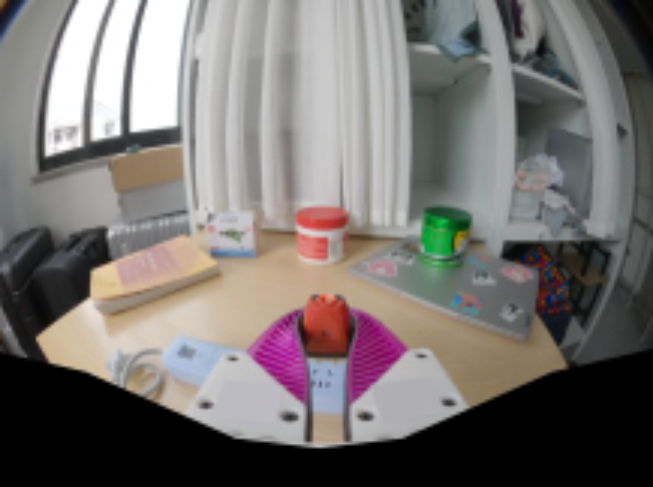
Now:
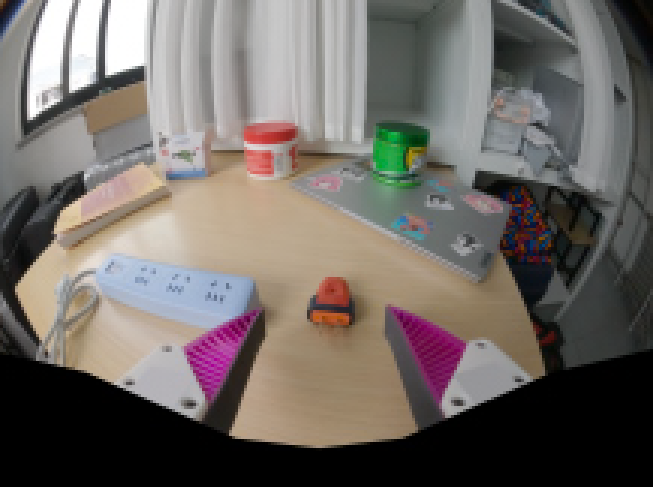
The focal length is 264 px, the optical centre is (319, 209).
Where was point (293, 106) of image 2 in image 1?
[344, 192]
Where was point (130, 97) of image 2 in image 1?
[163, 160]
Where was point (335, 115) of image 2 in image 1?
[382, 200]
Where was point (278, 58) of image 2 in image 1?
[326, 142]
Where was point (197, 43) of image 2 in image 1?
[243, 118]
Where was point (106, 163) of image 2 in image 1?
[133, 224]
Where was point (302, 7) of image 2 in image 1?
[351, 91]
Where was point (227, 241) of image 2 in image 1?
hidden
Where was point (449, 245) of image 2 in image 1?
[498, 314]
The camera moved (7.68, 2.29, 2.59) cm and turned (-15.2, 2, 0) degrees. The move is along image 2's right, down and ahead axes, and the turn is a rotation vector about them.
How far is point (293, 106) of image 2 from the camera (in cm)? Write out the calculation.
Same point in image 1: (344, 192)
Lens distortion: small
Without the rotation = (344, 192) rotated by (15.2, -2, 0) degrees = (336, 119)
Parallax in x = 336 - 293 = 43 px
Pixels from centre = 336 - 319 = 17 px
Depth = (focal length * move right - pixels from centre * move ahead) / parallax = (264 * 7.68 - 17 * 2.59) / 43 = (2027.52 - 44.03) / 43 = 1983.49 / 43 = 46.1 cm
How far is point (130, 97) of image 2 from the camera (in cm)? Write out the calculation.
Same point in image 1: (163, 160)
Lens distortion: too large to triangulate
Estimated depth ≈ 66.5 cm
